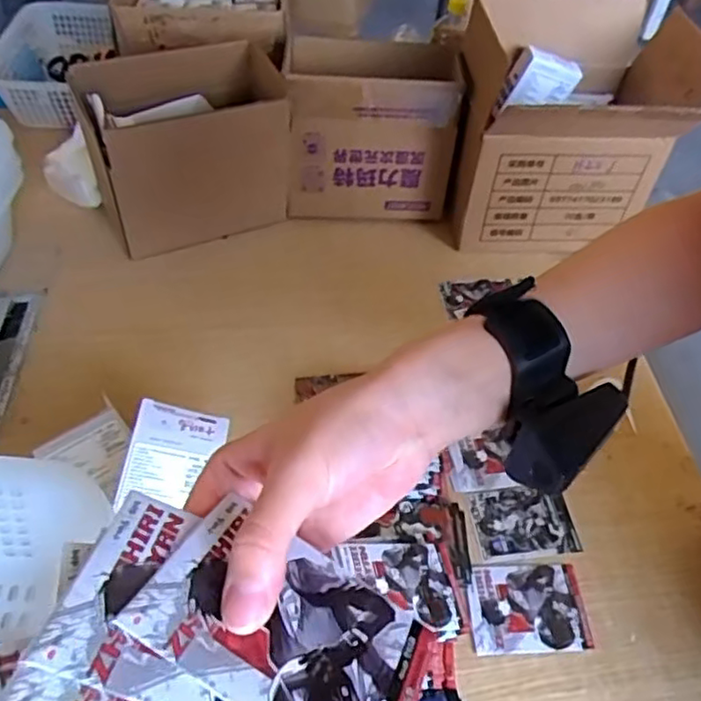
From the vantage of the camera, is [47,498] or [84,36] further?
[84,36]

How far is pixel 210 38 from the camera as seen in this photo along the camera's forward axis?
0.831 metres

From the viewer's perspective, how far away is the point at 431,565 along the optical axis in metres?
0.544

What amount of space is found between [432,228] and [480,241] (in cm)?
7.2

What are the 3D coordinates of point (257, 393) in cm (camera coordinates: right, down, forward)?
(-9.9, 4.5, 69.4)

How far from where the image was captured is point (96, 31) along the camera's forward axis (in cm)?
111.3

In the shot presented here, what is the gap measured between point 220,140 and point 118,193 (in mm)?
128

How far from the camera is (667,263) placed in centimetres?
33.1

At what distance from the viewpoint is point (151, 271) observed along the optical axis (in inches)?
31.56

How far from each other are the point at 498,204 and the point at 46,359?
55.7cm

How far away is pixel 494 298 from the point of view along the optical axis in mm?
314

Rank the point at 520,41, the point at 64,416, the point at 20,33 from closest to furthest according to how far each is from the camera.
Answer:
the point at 64,416 → the point at 520,41 → the point at 20,33

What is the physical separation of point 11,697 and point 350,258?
2.271ft

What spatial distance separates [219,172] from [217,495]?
577 mm

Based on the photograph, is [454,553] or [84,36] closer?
[454,553]

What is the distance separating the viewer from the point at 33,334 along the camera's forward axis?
0.733 meters

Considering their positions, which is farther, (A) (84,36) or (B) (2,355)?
(A) (84,36)

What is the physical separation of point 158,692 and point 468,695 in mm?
392

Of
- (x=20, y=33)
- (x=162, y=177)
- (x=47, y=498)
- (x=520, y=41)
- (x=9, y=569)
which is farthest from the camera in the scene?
(x=20, y=33)

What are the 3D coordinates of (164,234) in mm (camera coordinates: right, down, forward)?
(-230, -144, 806)

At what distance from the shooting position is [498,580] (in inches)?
22.57

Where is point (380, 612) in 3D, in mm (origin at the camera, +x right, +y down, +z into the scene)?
(12, 105, 258)

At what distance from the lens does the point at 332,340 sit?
2.451ft
